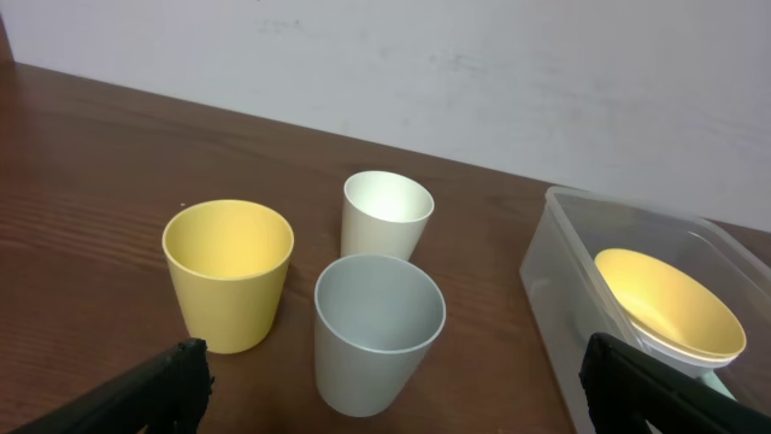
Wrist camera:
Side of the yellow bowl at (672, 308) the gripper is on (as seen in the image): left
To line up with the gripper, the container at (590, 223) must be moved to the left in this image.
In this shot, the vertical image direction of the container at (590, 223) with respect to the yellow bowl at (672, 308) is up.
